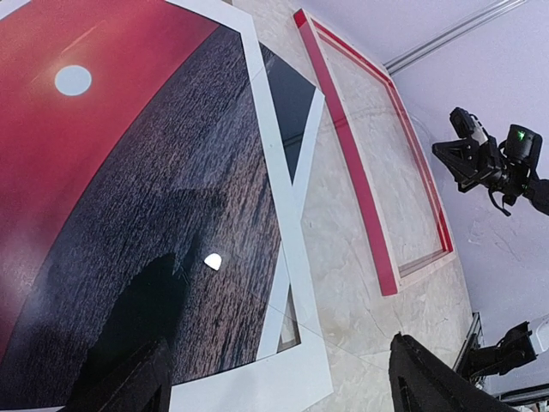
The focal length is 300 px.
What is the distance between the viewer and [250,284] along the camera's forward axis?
7.56 inches

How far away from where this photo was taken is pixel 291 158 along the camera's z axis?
0.888 ft

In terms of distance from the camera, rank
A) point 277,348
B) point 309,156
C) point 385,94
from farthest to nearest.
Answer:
point 385,94
point 309,156
point 277,348

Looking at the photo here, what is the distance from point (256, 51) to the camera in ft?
0.98

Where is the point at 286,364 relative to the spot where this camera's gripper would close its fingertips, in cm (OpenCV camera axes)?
(0.6, 5.8, 9.5)

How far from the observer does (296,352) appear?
0.657 feet

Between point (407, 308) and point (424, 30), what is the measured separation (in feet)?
2.33

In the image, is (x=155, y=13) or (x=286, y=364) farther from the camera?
(x=155, y=13)

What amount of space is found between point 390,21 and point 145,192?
71.5 cm

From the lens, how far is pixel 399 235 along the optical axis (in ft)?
1.31

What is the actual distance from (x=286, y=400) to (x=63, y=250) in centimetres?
16.6

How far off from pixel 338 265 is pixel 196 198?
15.2 centimetres

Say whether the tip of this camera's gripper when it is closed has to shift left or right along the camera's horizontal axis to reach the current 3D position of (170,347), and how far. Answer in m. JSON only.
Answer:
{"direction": "left", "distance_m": 0.057}

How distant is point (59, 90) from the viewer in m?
0.14

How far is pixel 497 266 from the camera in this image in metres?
0.62

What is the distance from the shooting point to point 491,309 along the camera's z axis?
62.3cm

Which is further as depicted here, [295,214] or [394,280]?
[394,280]

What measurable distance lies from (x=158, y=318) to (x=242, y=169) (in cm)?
12.3

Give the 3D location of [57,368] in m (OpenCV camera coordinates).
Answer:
(-0.099, 0.073, 0.099)

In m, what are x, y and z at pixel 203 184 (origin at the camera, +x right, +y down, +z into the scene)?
(-0.047, -0.015, 0.195)

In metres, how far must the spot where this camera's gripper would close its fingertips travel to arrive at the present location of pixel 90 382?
0.09

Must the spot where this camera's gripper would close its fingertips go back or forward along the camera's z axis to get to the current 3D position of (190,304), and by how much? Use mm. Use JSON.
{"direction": "forward", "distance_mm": 66}

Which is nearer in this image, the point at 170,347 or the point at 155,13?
the point at 170,347

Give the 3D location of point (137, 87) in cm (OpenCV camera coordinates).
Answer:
(-9.4, -8.0, 18.1)

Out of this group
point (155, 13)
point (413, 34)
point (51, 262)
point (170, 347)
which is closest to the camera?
point (51, 262)

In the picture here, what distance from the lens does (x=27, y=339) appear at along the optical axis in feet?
0.31

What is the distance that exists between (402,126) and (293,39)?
0.35 metres
